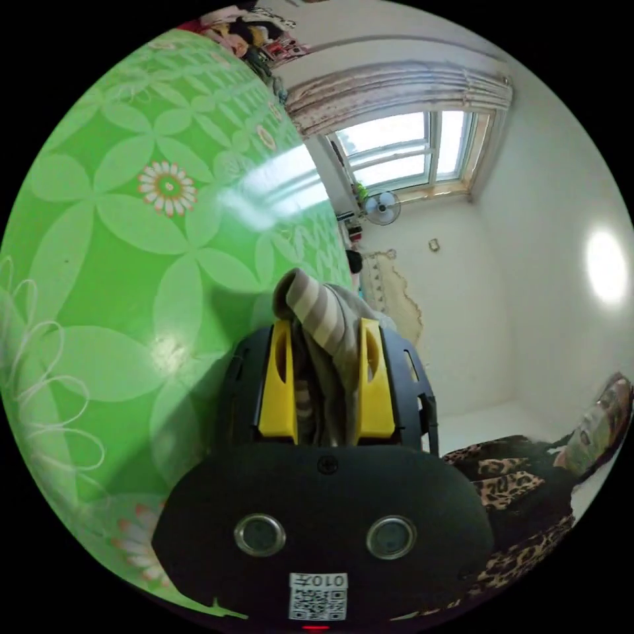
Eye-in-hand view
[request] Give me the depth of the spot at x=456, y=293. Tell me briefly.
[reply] 97 inches.
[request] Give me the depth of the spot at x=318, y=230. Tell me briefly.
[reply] 16 inches.
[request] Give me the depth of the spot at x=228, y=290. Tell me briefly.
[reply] 5 inches.
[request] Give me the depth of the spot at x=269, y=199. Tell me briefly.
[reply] 8 inches.
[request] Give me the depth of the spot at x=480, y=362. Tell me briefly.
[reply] 92 inches.
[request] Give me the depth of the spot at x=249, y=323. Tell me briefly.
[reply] 6 inches.
